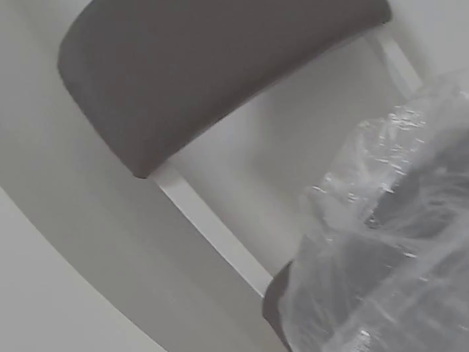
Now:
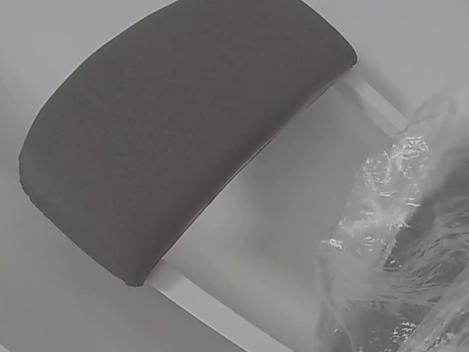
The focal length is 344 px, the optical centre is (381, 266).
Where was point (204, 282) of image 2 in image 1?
[203, 189]
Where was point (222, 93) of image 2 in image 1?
[255, 23]
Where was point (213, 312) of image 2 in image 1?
[203, 216]
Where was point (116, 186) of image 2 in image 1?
[142, 88]
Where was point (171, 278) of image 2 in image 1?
[173, 178]
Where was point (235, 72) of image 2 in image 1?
[272, 5]
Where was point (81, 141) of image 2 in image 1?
[118, 42]
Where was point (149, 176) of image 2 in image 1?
[173, 86]
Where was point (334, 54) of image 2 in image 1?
[370, 8]
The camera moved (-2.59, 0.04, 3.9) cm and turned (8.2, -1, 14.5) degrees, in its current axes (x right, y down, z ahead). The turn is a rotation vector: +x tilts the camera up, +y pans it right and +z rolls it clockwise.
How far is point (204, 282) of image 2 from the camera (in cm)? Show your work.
Same point in image 1: (203, 189)
Lens distortion: too large to triangulate
Depth ≈ 47.4 cm
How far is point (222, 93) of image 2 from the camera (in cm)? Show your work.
Same point in image 1: (255, 23)
Lens distortion: too large to triangulate
Depth ≈ 30.4 cm
